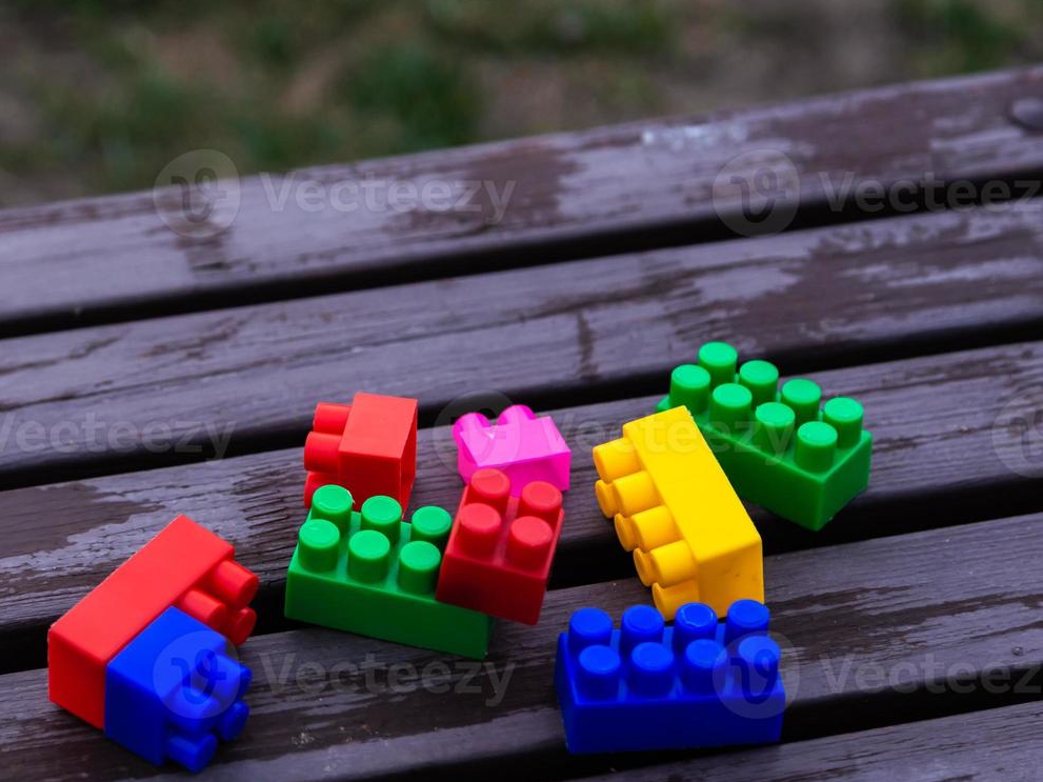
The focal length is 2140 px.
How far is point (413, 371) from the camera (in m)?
0.700
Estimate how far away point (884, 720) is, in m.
0.603
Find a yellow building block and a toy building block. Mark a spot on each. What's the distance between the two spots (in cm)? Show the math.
Yellow building block: at (678, 515), depth ≈ 61.0 cm
Toy building block: at (668, 680), depth ≈ 57.8 cm
Difference in the image plane ≈ 4.5 cm
Depth difference = 61.0 - 57.8 = 3.2 cm
Total distance = sqrt(difference in the image plane^2 + depth difference^2) = sqrt(4.5^2 + 3.2^2) = 5.5 cm
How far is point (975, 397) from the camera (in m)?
0.680
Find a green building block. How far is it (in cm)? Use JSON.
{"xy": [776, 435], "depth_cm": 63.0}
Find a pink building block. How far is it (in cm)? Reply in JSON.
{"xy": [513, 448], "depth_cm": 63.8}
